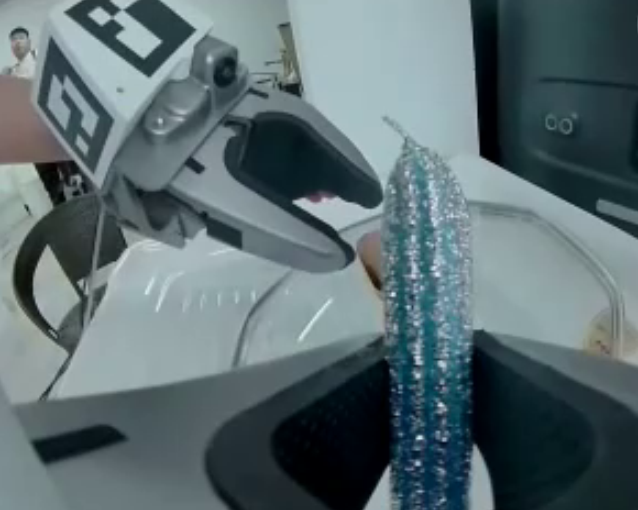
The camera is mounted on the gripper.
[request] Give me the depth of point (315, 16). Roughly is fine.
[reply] 34 centimeters
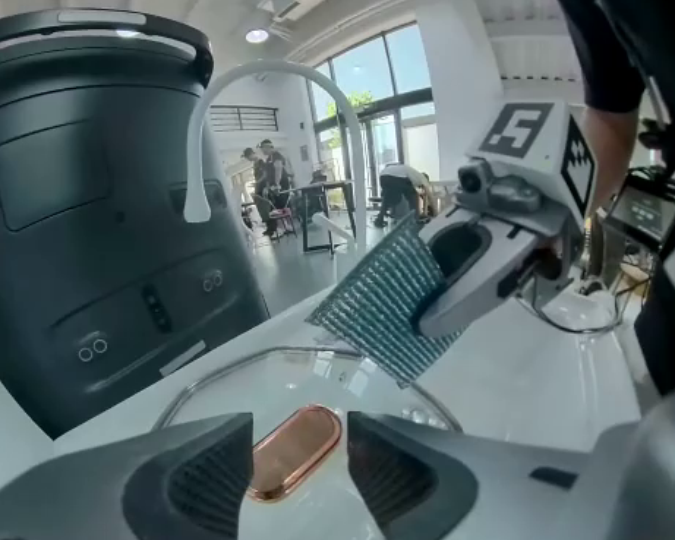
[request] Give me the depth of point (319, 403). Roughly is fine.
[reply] 21 centimeters
